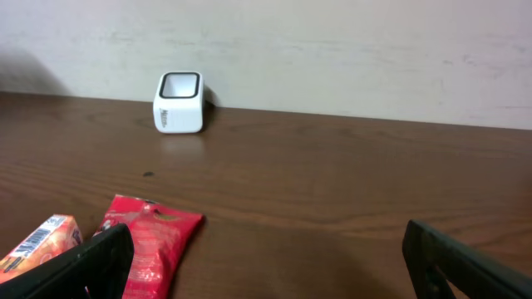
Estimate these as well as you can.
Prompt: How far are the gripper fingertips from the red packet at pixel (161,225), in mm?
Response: 208 mm

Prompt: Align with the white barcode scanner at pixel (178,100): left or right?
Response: left

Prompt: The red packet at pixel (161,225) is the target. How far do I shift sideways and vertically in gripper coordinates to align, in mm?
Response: left by 104 mm and down by 112 mm

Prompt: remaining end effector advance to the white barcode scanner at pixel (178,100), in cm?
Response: 39.9 cm

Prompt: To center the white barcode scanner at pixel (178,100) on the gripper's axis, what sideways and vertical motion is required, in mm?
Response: left by 155 mm and down by 51 mm

